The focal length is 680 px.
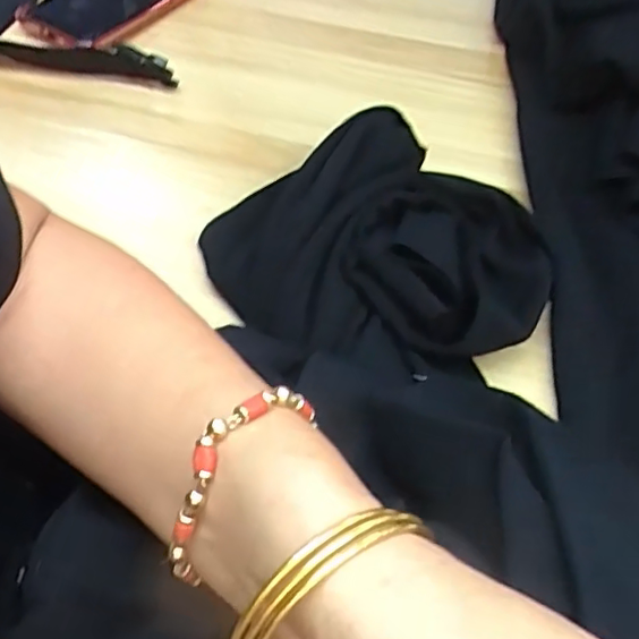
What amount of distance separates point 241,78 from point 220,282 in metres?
0.199

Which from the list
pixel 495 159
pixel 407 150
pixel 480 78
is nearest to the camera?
pixel 407 150

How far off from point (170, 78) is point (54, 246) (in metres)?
0.231

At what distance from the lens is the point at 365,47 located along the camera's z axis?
20.06 inches

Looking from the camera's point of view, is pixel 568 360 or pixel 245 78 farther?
pixel 245 78

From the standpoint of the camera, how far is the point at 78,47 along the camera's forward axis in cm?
48.9

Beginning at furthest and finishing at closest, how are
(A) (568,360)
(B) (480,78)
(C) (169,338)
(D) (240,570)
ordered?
(B) (480,78) → (A) (568,360) → (C) (169,338) → (D) (240,570)

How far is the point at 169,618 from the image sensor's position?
0.237m

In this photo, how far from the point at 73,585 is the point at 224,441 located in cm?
10.5

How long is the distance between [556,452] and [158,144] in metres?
0.314

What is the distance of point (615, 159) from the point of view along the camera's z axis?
1.281 ft

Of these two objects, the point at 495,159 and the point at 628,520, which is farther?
the point at 495,159

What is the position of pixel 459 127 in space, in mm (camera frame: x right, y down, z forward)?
(94, -129, 458)

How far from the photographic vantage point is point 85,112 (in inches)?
18.32

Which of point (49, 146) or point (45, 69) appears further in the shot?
point (45, 69)

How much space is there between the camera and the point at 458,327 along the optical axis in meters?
0.307

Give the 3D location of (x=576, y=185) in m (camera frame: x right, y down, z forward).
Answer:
(0.150, -0.079, 0.398)

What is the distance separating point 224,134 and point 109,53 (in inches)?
4.19

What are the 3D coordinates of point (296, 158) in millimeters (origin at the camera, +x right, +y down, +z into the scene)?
(-15, -104, 439)

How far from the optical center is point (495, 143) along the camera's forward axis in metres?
0.448

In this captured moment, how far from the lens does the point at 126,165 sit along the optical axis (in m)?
0.434

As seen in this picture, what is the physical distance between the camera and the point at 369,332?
0.320 meters

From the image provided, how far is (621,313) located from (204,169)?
0.259 meters
